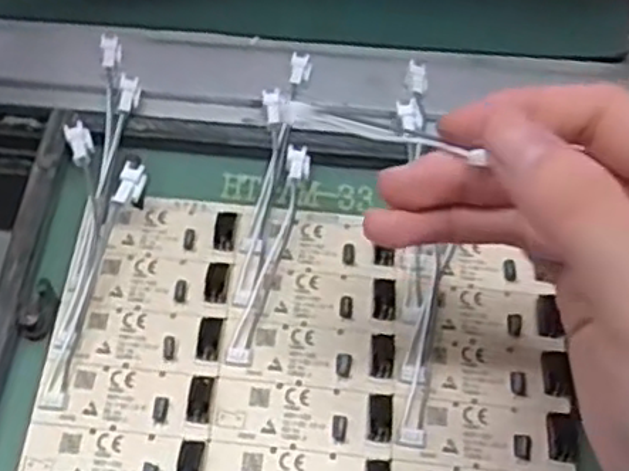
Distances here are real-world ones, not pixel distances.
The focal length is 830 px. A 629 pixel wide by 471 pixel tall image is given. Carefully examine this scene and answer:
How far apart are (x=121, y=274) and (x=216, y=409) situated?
6.9 cm

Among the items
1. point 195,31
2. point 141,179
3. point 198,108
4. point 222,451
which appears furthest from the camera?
point 195,31

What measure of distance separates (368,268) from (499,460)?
0.289 feet

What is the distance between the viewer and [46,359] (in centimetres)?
31.1

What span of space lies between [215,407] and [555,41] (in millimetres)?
248

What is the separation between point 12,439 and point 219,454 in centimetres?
7.5

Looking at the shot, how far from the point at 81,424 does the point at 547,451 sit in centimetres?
16.8

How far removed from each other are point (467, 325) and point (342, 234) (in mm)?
62

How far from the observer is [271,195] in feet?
1.145

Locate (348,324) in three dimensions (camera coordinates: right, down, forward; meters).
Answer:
(0.013, 0.034, 0.326)

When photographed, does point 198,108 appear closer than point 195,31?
Yes

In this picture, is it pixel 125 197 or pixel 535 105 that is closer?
pixel 535 105

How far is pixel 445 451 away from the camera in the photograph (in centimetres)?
30.4

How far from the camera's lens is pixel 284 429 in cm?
30.4

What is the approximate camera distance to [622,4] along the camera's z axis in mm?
420

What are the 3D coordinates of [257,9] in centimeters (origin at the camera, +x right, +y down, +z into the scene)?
(-2.9, -11.5, 42.2)

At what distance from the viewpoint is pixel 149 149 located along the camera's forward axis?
35.6 centimetres

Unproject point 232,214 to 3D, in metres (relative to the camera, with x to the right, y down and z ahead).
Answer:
(-0.034, -0.009, 0.346)

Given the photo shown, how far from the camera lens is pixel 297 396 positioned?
310 mm

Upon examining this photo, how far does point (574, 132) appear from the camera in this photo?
231 millimetres

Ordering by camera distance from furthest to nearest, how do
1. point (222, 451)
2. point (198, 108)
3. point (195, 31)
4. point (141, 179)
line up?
point (195, 31) → point (198, 108) → point (141, 179) → point (222, 451)

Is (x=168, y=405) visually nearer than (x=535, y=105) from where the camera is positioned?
No

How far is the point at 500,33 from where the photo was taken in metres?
0.423
